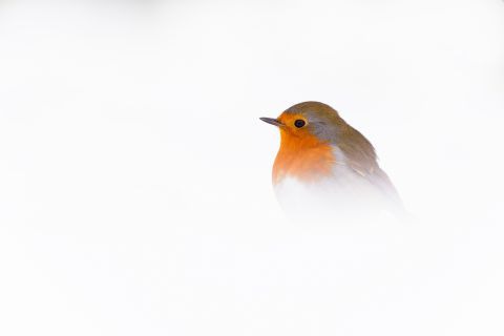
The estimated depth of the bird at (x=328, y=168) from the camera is 39 centimeters.
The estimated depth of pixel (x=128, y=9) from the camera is 45 centimeters.
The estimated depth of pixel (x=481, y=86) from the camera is 46 centimeters.
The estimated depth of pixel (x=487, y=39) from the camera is 47 centimeters.
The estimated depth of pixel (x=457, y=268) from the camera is 40 centimeters.
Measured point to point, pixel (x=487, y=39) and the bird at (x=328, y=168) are 14 centimeters apart.
